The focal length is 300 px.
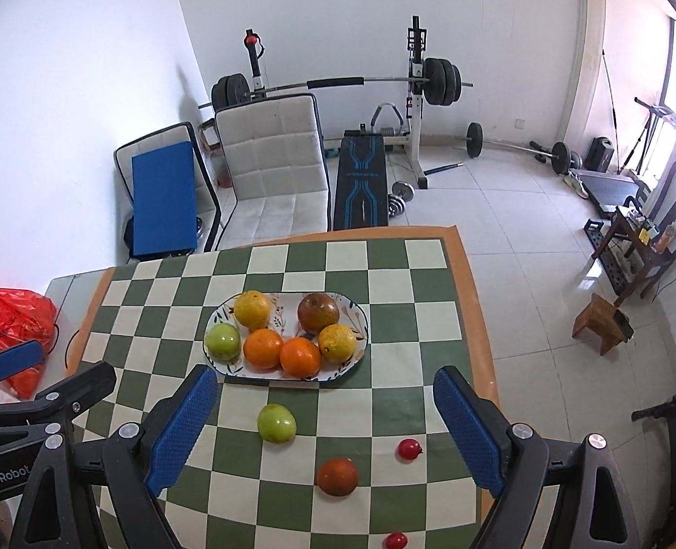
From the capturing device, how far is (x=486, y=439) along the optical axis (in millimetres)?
70

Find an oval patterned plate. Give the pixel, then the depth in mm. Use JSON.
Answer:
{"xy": [354, 359], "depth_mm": 436}

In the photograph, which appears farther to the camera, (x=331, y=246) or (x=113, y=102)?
(x=113, y=102)

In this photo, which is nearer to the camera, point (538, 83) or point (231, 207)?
point (231, 207)

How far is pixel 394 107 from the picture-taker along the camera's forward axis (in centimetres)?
188.8

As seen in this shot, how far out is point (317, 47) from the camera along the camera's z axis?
1.60 metres

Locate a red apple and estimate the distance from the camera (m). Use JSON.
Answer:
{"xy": [319, 312], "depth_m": 0.449}

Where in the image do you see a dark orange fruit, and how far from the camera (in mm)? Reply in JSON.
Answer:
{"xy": [338, 477], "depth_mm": 312}

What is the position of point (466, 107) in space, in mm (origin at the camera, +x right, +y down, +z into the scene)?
(1040, -1346, 1959)

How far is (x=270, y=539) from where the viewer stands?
290 mm

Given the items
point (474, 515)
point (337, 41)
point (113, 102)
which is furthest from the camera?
point (337, 41)

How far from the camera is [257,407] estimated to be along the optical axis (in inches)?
16.64

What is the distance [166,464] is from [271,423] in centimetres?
33.7

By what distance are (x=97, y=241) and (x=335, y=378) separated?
1134 mm

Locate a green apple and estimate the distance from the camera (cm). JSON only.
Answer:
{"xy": [276, 423], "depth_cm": 36.4}

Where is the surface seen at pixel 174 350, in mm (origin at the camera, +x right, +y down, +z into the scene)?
(-309, 143, 491)

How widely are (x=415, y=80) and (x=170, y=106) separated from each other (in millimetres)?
1514

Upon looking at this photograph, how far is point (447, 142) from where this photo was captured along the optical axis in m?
2.24

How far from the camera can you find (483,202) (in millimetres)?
1776

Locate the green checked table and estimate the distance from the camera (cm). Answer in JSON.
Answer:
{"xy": [394, 267], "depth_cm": 56.8}

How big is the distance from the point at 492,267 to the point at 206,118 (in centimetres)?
220.4

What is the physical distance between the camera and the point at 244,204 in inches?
48.36
